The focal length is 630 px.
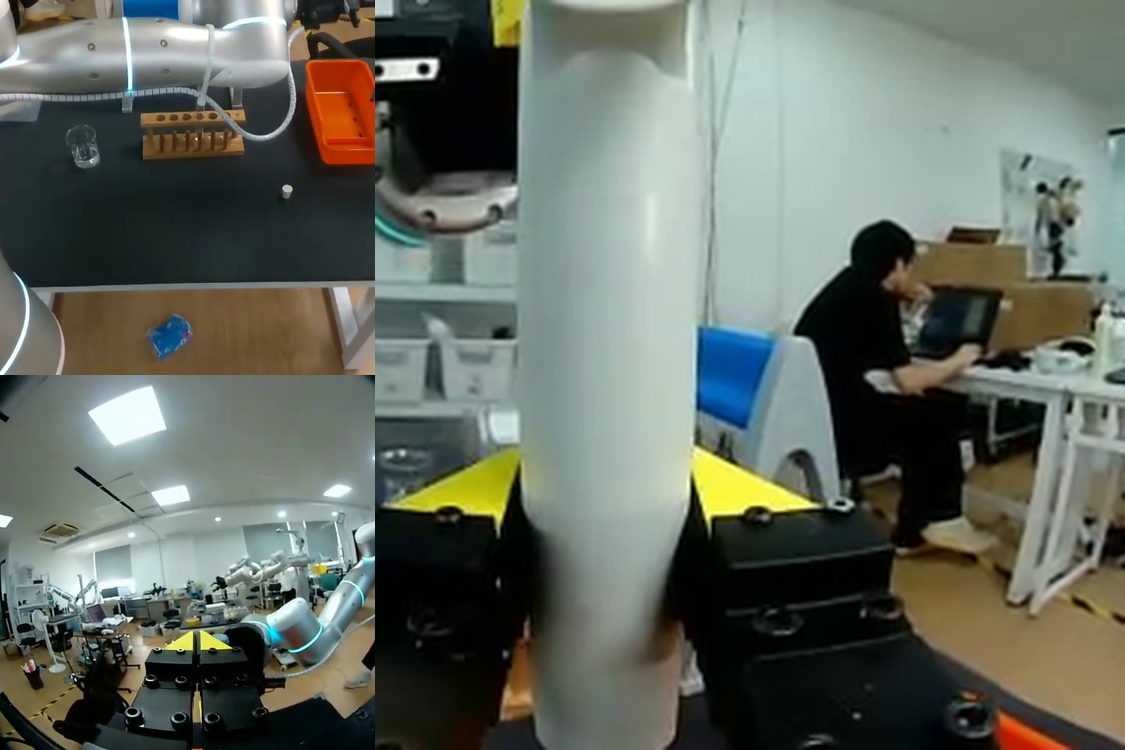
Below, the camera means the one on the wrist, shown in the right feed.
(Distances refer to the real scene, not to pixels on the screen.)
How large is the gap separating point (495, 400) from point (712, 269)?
1.315m

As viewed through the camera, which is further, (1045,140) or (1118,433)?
(1045,140)

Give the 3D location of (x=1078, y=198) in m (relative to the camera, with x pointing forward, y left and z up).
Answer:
(4.865, -2.974, 1.328)

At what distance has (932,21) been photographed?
3522mm

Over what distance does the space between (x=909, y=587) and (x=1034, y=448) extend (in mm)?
1838

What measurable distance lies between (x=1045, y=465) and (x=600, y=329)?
1976 millimetres

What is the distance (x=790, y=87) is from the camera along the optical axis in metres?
3.140

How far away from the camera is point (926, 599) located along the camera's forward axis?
6.493 ft

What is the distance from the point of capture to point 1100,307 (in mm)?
3570

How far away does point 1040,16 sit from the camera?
3.323 meters

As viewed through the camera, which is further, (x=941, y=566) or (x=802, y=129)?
(x=802, y=129)

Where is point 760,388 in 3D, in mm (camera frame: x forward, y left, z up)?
(438, -7, -9)

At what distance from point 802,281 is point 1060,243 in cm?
271.4

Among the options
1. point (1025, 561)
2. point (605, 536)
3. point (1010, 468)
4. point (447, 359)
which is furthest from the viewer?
point (1010, 468)

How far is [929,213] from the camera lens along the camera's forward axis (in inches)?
150.67

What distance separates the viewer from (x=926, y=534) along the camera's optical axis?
216.1 centimetres

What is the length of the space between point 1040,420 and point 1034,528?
6.176ft

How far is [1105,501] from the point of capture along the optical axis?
2.004m

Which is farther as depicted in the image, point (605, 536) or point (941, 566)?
point (941, 566)

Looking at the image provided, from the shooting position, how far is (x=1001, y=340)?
3.097 m

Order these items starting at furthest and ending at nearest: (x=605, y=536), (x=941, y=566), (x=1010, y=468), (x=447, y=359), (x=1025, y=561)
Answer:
(x=1010, y=468), (x=941, y=566), (x=447, y=359), (x=1025, y=561), (x=605, y=536)

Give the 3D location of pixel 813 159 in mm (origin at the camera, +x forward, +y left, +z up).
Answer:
(3283, -375, 1151)

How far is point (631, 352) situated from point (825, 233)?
11.217ft
